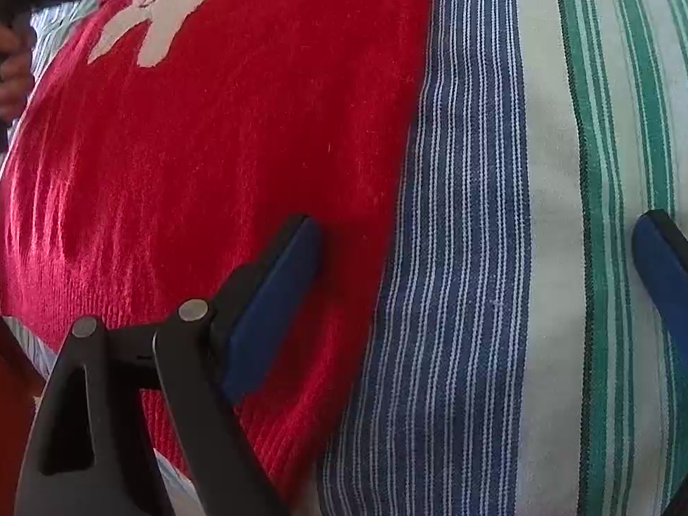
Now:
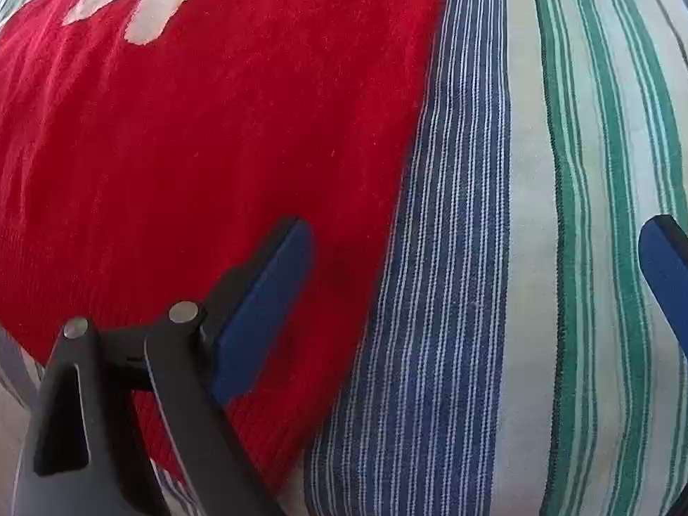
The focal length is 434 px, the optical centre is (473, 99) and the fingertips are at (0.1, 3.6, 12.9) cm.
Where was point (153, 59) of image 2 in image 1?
[161, 79]
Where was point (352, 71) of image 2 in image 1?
[345, 53]
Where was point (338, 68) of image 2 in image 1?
[330, 52]
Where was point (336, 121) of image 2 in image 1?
[330, 112]
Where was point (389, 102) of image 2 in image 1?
[383, 82]
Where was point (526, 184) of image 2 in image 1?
[546, 163]
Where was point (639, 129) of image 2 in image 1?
[678, 79]
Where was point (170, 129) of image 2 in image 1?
[176, 145]
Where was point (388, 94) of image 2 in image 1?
[382, 72]
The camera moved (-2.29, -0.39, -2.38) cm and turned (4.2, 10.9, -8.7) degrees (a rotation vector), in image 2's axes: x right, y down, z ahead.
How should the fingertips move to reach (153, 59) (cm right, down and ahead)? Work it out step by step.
In image 1: (161, 79)
Lens distortion: noticeable, but triangulation still works here
Corrected for the turn = (161, 79) rotated by (-4.2, -10.9, 8.7) degrees = (22, 48)
Shift in x = 22 - 153 = -131 px
Pixels from centre = 22 - 473 = -451 px
Depth = (focal length * move right - pixels from centre * move ahead) / shift = (434 * (-2.29) - (-451) * (-2.38)) / (-131) = (-993.86 - 1073.38) / (-131) = -2067.24 / (-131) = 15.8 cm
Right of the camera ~ -14.7 cm
Down from the camera ~ -1.8 cm
From the fingertips = (right, down, depth) - fingertips = (-14.7, -1.8, 15.8) - (0.1, 3.6, 12.9) = (-14.8, -5.4, 2.9) cm
Between the fingers? no
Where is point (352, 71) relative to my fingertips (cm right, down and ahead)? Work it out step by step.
In image 1: (345, 53)
Lens distortion: small
Corrected for the turn = (345, 53) rotated by (-4.2, -10.9, 8.7) degrees = (257, 56)
Shift in x = 257 - 352 = -95 px
Pixels from centre = 257 - 473 = -216 px
Depth = (focal length * move right - pixels from centre * move ahead) / shift = (434 * (-2.29) - (-216) * (-2.38)) / (-95) = (-993.86 - 514.08) / (-95) = -1507.94 / (-95) = 15.9 cm
Right of the camera ~ -4.6 cm
Down from the camera ~ -1.1 cm
From the fingertips = (right, down, depth) - fingertips = (-4.6, -1.1, 15.9) - (0.1, 3.6, 12.9) = (-4.7, -4.7, 3.0) cm
Between the fingers? no
